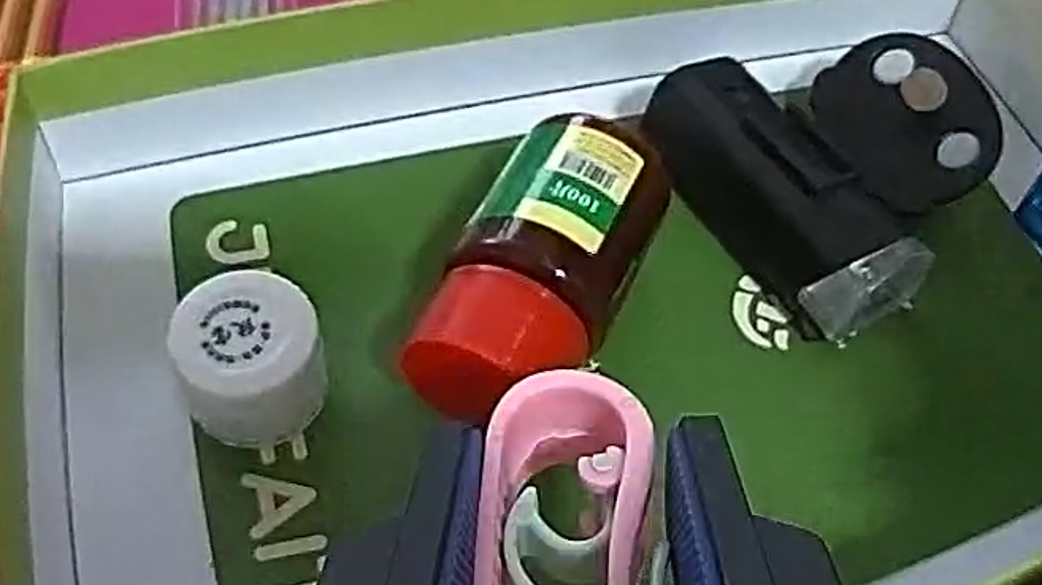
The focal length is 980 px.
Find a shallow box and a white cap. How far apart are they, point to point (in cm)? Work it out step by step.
Shallow box: pixel (46, 262), depth ≈ 17.5 cm
White cap: pixel (248, 349), depth ≈ 15.7 cm
Gap in the image plane ≈ 5.2 cm
Depth gap = 17.5 − 15.7 = 1.8 cm
Distance = √(gap in the image plane² + depth gap²) = √(5.2² + 1.8²) = 5.5 cm
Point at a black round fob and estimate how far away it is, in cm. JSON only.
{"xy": [911, 111], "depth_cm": 21.3}
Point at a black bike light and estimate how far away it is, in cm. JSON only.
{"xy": [784, 198], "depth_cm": 18.8}
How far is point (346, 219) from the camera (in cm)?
19.9
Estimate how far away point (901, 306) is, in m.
0.198
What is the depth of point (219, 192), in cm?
20.1
